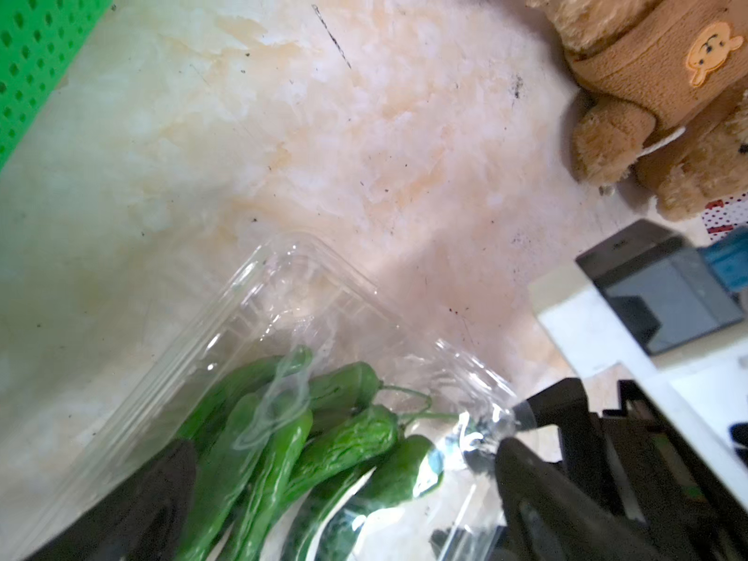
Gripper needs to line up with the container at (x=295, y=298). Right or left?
left
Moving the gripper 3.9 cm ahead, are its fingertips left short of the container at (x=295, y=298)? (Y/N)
Y
